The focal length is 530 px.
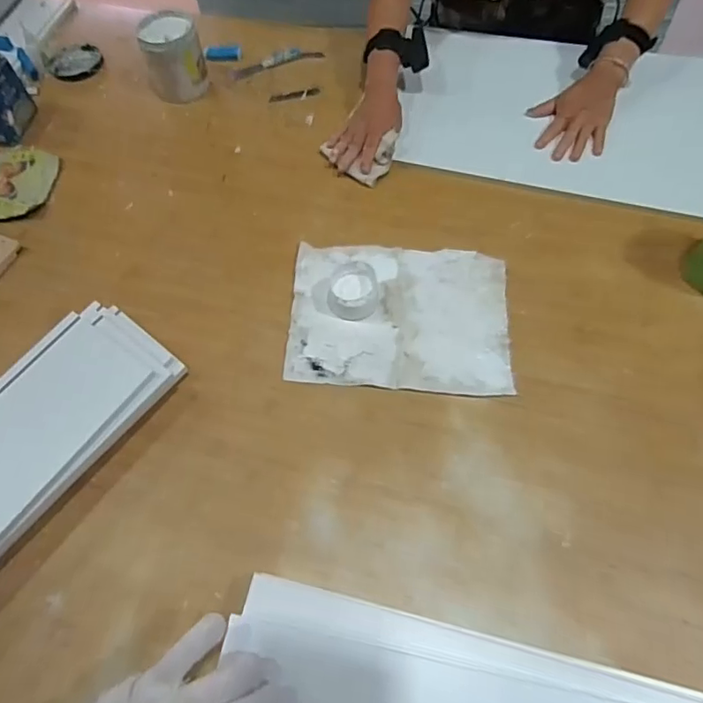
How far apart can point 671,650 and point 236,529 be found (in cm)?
42.5

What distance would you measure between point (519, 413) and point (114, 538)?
46.2cm

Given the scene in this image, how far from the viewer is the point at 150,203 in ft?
2.64

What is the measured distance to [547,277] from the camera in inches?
28.03

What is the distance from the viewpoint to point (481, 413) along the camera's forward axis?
0.63m

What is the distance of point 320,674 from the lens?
458 millimetres

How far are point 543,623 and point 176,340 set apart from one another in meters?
0.51

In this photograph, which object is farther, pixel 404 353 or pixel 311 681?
pixel 404 353

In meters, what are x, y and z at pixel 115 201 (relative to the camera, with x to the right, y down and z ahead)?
(-0.380, -0.241, 0.810)

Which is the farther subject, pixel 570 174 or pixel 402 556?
pixel 570 174

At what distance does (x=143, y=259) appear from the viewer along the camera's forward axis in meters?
0.75

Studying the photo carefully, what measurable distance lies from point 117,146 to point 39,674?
74.6cm

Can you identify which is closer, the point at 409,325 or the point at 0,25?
the point at 409,325

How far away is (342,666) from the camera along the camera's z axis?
46.3 cm

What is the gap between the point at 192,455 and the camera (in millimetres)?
615

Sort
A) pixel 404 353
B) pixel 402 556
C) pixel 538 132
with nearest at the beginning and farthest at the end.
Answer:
1. pixel 402 556
2. pixel 404 353
3. pixel 538 132

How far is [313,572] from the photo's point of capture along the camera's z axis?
0.56 m

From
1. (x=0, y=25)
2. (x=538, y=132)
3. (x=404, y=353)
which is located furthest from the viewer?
(x=0, y=25)

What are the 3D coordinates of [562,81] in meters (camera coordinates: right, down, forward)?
(0.357, -0.462, 0.881)

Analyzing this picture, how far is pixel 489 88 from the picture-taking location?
88.2 cm

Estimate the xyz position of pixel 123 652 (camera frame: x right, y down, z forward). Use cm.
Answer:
(-21.9, 28.1, 53.0)

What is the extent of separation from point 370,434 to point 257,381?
0.15 m

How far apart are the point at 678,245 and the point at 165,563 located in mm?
743
